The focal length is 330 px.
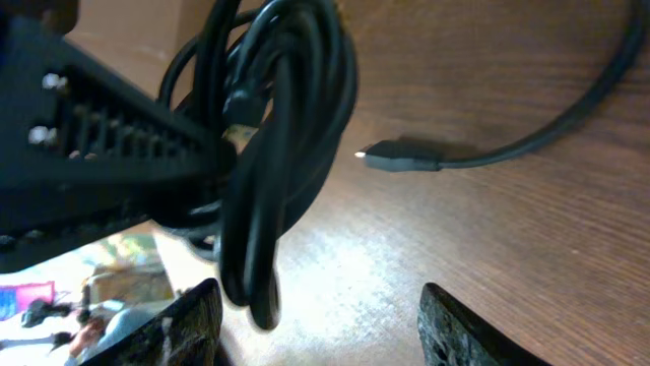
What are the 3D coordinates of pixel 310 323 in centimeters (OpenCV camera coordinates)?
(-0.9, 11.2, 26.0)

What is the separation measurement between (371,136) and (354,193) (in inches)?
1.60

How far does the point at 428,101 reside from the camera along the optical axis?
0.608 ft

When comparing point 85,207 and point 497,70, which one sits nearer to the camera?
point 85,207

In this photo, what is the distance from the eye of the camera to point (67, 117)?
9.5 cm

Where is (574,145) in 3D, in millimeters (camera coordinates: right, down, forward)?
(100, -14, 129)

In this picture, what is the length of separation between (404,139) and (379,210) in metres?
0.047

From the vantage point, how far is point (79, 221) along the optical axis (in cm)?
10.5

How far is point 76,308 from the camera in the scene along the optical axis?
190.3cm

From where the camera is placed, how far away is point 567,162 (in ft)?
0.428

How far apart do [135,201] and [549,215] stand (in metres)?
0.163

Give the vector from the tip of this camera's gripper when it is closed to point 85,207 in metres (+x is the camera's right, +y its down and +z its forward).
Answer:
(-0.071, -0.027, 0.004)

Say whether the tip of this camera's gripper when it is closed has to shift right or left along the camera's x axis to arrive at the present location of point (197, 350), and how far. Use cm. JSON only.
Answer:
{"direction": "left", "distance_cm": 2.9}

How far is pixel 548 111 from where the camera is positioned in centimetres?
13.7

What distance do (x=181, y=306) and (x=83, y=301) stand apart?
2448 millimetres

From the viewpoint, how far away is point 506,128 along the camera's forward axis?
0.492 ft

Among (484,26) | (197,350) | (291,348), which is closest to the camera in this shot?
(197,350)

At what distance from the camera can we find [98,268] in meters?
2.116

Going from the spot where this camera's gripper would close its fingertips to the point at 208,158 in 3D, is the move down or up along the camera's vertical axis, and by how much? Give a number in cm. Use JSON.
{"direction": "up", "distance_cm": 4.4}

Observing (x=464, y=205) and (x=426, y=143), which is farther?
(x=426, y=143)

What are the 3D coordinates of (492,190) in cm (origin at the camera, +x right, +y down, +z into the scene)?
(8.0, 0.4, 15.4)

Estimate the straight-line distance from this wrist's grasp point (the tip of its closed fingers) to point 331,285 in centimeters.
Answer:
15.3

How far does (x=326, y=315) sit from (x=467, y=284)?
4.70 inches

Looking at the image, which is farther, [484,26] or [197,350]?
[484,26]

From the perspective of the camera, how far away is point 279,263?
30.2 cm

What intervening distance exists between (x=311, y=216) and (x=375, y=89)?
0.364 ft

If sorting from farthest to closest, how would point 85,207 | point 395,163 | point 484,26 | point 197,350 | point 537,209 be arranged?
point 395,163
point 484,26
point 537,209
point 85,207
point 197,350
